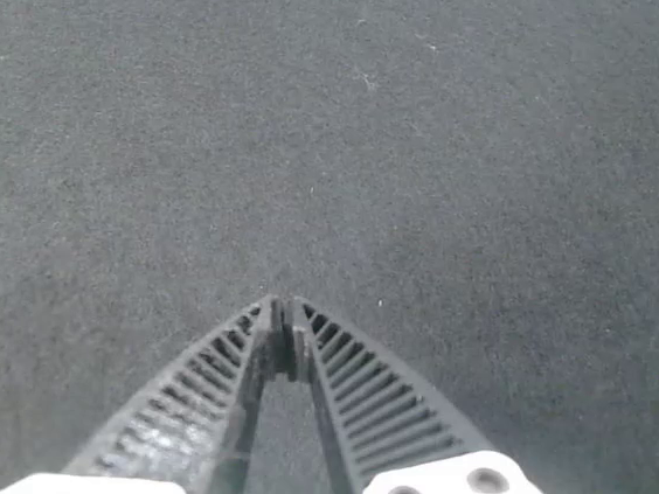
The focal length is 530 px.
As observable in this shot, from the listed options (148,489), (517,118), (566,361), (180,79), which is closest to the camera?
(148,489)

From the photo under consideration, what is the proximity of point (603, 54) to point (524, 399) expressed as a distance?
0.413 ft

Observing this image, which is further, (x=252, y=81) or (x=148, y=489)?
(x=252, y=81)

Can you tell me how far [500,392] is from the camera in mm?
161

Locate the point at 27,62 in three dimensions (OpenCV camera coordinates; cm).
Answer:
(-13.0, -7.9, 22.8)

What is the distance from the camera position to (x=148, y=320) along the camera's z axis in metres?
0.18

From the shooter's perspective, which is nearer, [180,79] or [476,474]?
[476,474]

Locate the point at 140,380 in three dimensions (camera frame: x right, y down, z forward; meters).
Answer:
(-0.063, 0.045, 0.178)

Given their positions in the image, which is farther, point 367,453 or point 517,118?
point 517,118

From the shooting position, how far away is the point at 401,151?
191mm

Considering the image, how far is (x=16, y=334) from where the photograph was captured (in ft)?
0.62

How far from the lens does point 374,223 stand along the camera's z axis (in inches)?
7.24

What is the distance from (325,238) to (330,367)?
8.2 centimetres

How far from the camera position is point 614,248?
17.0cm

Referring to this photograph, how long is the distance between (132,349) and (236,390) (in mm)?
99

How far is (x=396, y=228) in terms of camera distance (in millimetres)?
182

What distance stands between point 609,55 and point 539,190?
0.06 m

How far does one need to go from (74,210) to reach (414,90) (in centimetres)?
13.6

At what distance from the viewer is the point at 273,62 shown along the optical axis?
21.1cm

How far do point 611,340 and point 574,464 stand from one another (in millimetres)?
38

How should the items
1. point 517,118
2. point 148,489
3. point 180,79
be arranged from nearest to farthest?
point 148,489, point 517,118, point 180,79

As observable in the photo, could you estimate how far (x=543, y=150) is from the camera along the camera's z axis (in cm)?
18.4

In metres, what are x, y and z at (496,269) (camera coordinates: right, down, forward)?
(0.054, 0.007, 0.173)
